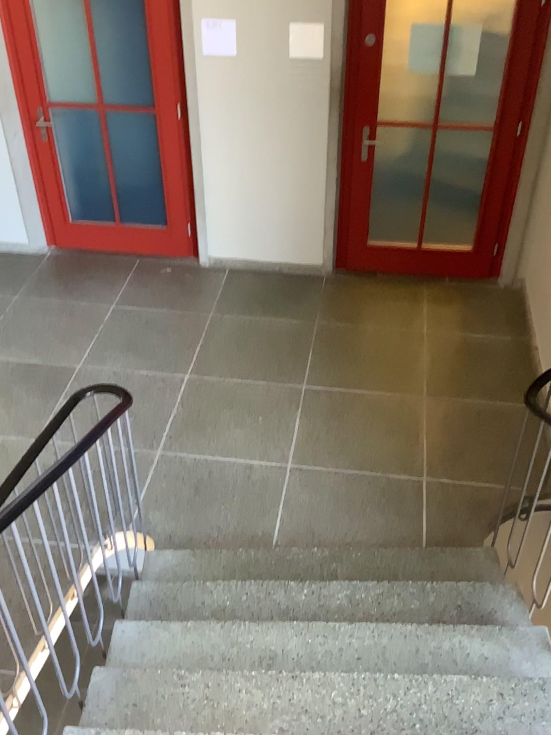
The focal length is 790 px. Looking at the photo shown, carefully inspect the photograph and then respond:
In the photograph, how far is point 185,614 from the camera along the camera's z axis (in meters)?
3.08

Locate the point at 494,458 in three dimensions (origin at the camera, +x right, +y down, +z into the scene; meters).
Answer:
(1.17, 0.49, 4.24)

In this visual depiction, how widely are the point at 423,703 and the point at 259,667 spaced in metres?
0.55

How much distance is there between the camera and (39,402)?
15.1 feet

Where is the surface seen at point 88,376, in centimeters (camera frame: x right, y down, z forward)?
(-114, 5, 482)

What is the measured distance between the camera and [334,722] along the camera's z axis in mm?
2452

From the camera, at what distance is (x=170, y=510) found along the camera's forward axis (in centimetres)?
397

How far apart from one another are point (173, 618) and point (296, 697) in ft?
2.23

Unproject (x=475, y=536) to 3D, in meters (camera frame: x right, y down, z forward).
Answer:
(0.99, 0.84, 3.91)

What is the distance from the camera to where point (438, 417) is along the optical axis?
4485 mm

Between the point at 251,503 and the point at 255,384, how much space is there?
972 mm

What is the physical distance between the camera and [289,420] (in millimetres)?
4529

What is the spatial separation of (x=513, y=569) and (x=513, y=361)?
5.87 feet

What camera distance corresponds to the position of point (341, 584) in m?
3.36

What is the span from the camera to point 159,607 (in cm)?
316

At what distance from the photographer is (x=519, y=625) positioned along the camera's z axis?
9.95 feet
